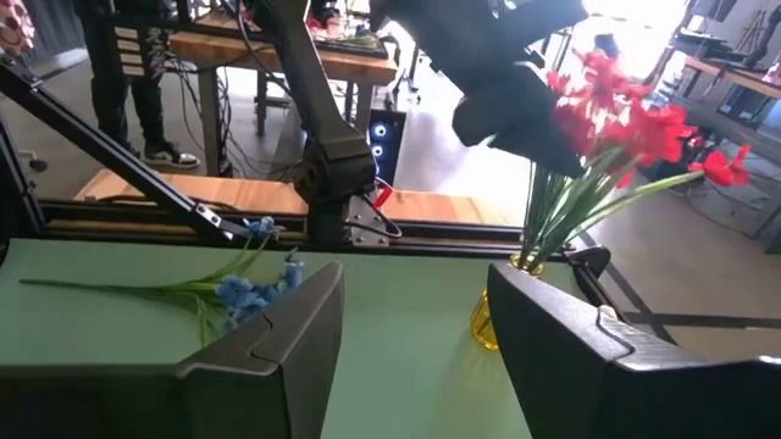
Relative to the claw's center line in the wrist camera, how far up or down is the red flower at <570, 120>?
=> 0.018 meters up
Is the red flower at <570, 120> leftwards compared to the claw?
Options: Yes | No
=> No
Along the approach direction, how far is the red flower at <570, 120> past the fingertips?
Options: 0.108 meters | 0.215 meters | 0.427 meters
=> 0.215 meters
